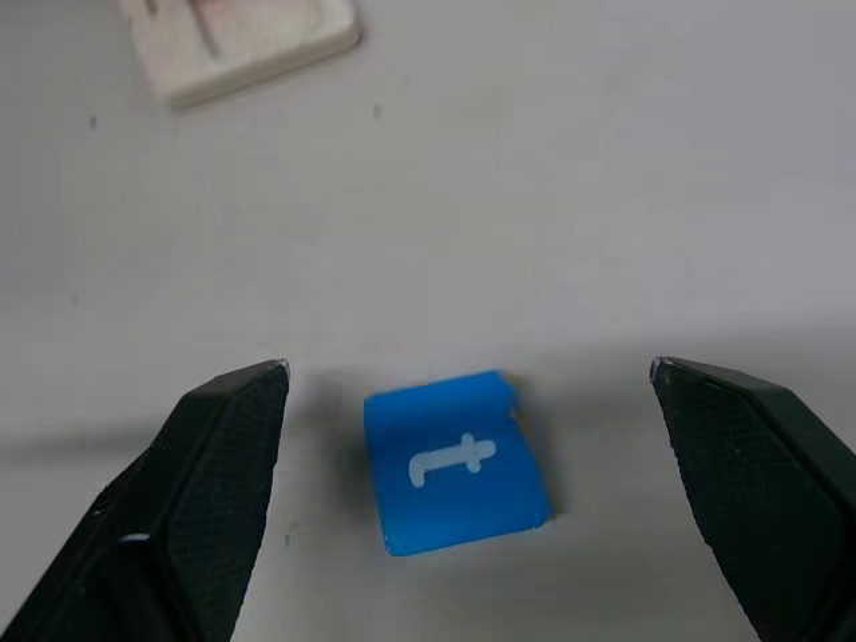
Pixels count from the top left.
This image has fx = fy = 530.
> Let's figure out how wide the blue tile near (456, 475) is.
2.9 cm
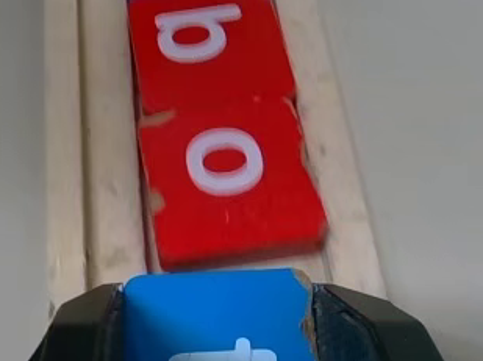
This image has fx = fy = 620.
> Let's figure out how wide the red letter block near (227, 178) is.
2.8 cm
